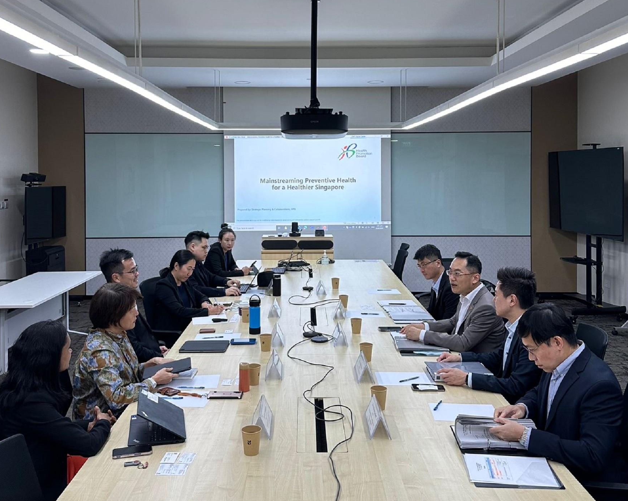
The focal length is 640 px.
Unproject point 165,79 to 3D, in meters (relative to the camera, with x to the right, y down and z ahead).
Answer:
(-2.18, -2.50, 9.30)

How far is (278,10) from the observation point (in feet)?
21.1

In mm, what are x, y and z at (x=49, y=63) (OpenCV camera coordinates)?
(-3275, -2321, 7860)

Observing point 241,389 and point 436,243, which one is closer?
point 241,389

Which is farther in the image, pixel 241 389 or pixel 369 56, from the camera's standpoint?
pixel 369 56

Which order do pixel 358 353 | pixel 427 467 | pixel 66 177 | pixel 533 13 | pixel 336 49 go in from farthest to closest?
pixel 66 177 > pixel 336 49 > pixel 533 13 > pixel 358 353 > pixel 427 467

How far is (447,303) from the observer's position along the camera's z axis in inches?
206

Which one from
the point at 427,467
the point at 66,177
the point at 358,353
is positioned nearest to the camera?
the point at 427,467

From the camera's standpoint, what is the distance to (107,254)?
4714mm

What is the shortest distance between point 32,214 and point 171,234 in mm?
2200

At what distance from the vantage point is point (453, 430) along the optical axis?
8.69ft

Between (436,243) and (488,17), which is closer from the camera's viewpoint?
(488,17)

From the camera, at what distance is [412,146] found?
33.8 ft

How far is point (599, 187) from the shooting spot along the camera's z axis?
8.54 m

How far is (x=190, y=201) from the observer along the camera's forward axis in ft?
33.8

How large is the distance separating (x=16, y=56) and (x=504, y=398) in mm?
6843

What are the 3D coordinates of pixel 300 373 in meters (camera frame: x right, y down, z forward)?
(-0.08, 0.67, 3.45)

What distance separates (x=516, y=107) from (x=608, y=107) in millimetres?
1532

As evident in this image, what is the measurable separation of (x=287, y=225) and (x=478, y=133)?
11.2ft

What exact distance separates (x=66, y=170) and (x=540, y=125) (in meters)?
7.57

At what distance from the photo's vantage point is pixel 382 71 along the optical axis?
8.63 m

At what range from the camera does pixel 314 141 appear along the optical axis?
10.3 meters

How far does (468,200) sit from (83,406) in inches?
324
